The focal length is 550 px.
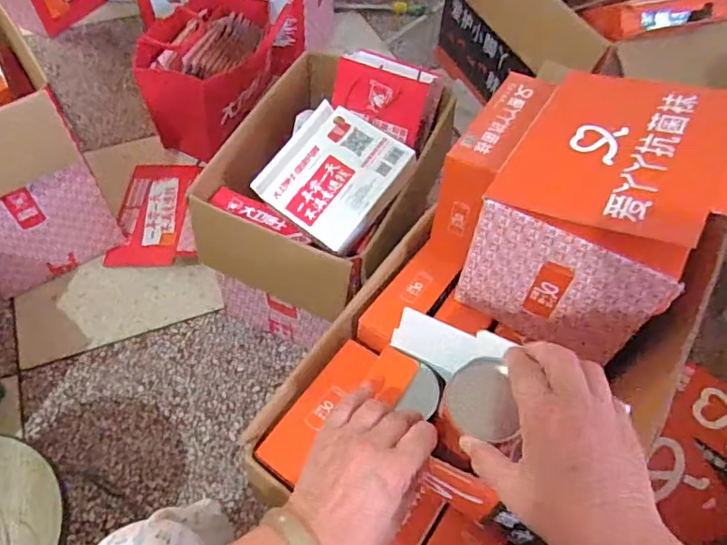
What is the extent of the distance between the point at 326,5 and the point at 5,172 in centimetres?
106.8

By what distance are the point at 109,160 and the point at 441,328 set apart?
1338 millimetres

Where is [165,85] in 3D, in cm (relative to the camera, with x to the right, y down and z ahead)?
(-49.6, -46.7, 133.2)

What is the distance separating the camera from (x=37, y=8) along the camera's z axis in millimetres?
1659

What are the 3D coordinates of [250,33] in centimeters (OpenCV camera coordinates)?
(-31.6, -66.7, 150.3)

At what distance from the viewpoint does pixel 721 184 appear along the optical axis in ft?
1.843

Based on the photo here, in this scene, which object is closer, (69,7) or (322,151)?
(322,151)

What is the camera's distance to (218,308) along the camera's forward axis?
122.1 centimetres

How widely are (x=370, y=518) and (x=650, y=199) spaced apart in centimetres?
40.9

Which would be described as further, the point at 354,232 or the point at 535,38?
the point at 535,38

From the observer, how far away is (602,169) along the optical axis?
606 mm

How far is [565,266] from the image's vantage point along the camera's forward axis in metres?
0.612

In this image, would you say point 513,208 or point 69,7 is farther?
point 69,7

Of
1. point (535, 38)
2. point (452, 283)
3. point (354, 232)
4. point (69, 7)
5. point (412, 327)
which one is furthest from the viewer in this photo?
point (69, 7)

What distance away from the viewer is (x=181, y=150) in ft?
4.725

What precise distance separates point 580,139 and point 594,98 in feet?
0.249

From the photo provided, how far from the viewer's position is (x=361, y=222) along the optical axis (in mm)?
851

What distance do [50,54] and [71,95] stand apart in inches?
8.91

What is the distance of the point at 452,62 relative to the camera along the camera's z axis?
1.588m

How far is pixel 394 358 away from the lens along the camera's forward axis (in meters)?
0.505

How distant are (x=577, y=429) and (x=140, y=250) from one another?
3.749ft

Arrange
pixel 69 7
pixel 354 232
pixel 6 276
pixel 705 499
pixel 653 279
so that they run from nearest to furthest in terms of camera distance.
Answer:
pixel 653 279
pixel 354 232
pixel 705 499
pixel 6 276
pixel 69 7

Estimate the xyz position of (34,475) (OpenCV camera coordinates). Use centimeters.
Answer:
(-44.9, 27.7, 71.3)
